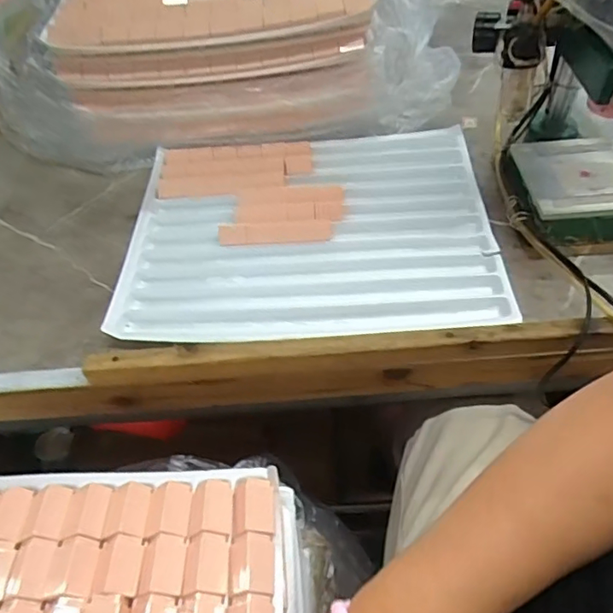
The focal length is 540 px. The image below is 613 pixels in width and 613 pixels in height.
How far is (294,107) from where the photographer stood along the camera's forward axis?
0.66 m

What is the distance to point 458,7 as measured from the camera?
33.78 inches

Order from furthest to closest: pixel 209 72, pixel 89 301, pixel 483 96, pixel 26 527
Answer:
pixel 483 96 > pixel 209 72 > pixel 89 301 > pixel 26 527

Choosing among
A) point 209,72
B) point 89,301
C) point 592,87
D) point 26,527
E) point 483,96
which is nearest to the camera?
point 26,527

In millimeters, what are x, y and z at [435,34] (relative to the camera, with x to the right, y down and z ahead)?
(193, -405, 791)

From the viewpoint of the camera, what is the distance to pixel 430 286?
0.54m

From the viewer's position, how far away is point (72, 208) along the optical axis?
26.34 inches

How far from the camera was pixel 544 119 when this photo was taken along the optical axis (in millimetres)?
626

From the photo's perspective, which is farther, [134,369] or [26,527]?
[134,369]

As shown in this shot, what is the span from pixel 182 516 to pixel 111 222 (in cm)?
39.3

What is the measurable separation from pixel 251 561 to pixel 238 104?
1.682ft

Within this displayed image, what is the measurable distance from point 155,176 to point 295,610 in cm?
49.8

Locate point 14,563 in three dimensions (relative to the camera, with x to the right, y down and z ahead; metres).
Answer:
(-0.197, 0.174, 0.365)

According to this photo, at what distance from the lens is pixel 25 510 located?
0.39 meters

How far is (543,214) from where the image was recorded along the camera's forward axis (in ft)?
1.77

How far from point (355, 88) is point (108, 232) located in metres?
0.35

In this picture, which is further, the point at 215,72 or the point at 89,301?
the point at 215,72

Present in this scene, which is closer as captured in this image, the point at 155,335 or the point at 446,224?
the point at 155,335

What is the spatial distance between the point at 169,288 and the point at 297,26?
330mm

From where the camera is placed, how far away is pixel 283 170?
644 mm

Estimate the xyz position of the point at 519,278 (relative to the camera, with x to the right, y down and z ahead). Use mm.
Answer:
(220, -29, 549)

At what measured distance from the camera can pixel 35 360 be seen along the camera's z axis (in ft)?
1.70

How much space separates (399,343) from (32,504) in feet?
1.03
